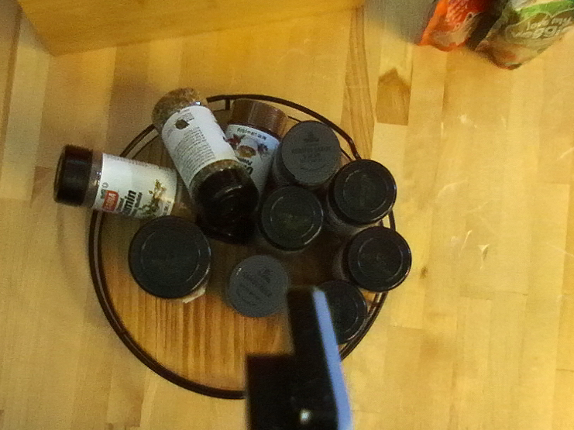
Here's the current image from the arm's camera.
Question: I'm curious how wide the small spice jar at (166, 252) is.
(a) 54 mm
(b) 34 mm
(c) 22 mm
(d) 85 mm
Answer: a

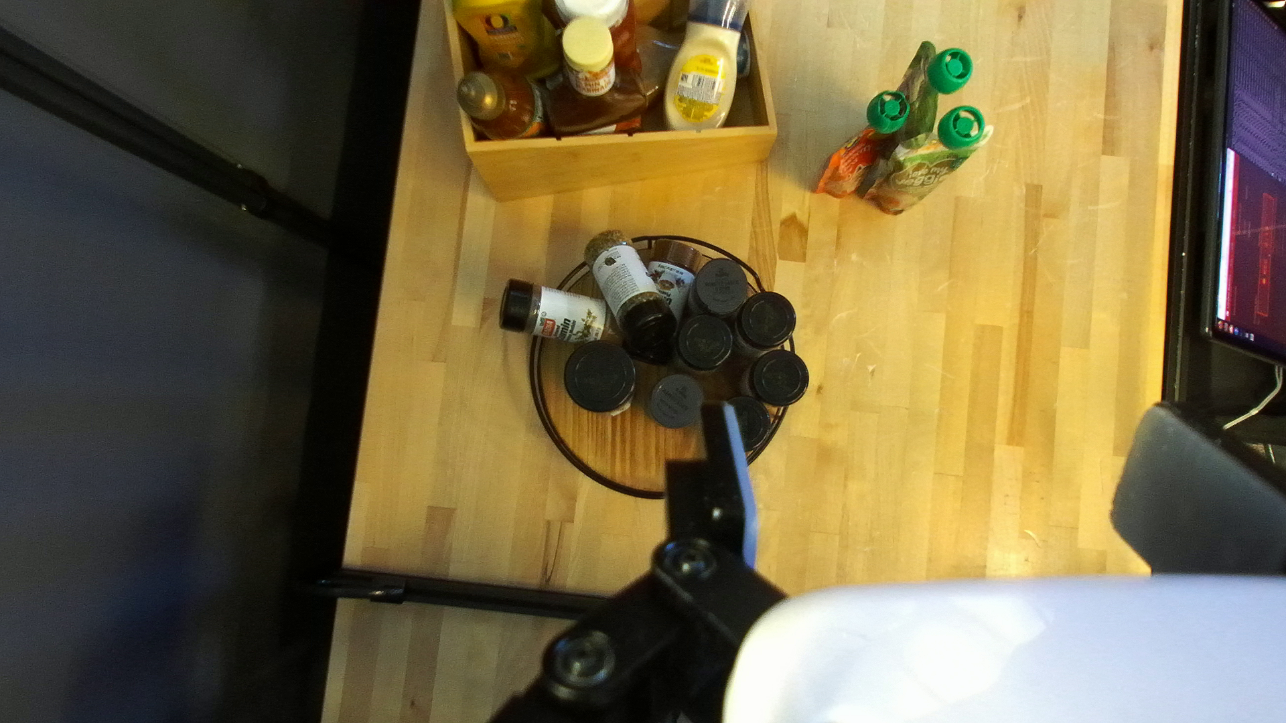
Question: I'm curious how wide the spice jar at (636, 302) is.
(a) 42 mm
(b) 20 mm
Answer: a

